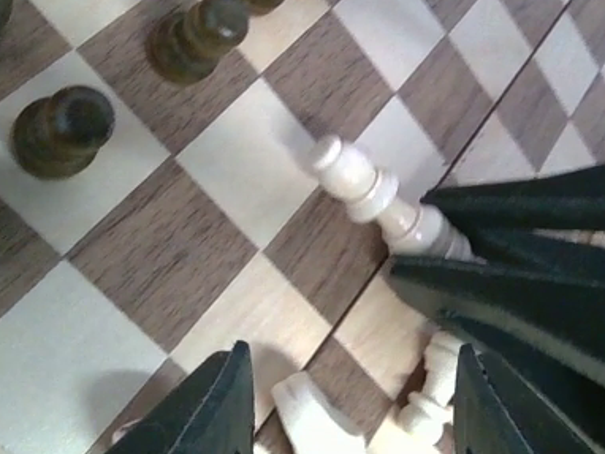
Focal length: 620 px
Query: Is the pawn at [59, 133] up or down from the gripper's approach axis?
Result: up
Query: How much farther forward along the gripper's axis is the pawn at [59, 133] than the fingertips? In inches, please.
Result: 0.8
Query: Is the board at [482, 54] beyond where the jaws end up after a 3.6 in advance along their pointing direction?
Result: yes
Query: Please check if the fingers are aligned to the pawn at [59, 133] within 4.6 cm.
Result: no
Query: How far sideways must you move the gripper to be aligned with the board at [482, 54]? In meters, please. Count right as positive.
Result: 0.040
